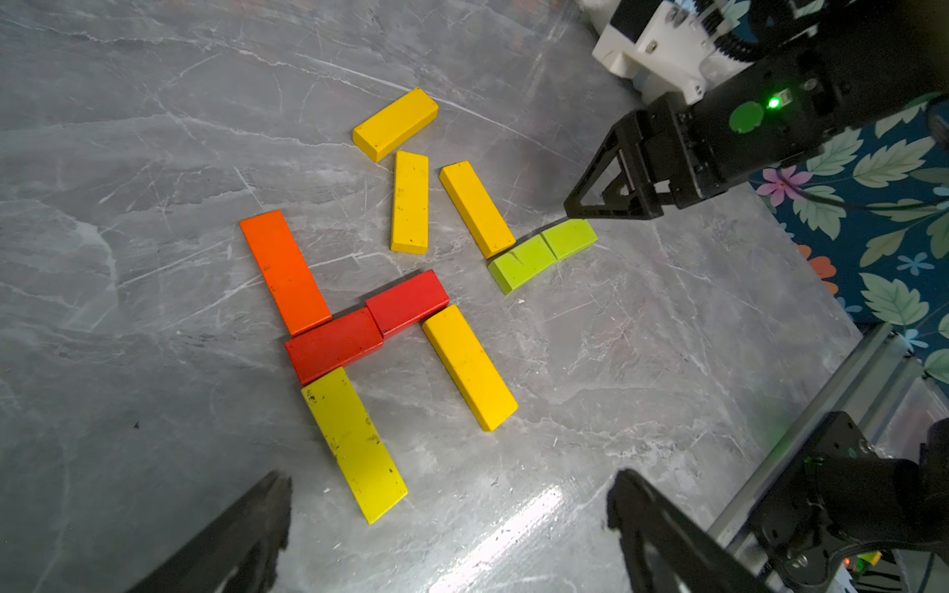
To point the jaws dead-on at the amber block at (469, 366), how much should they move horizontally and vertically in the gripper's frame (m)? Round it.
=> 0.01 m to the right, then 0.07 m down
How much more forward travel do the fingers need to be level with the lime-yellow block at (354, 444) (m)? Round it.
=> approximately 0.09 m
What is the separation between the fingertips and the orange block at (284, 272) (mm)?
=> approximately 199 mm
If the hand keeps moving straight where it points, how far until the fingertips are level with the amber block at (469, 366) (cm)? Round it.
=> approximately 14 cm
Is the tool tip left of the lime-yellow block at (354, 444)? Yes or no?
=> no
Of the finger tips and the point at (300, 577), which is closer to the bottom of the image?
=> the point at (300, 577)
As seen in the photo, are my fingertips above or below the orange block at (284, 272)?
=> below
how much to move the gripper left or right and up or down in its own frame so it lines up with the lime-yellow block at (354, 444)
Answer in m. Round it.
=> 0.07 m to the left, then 0.09 m down
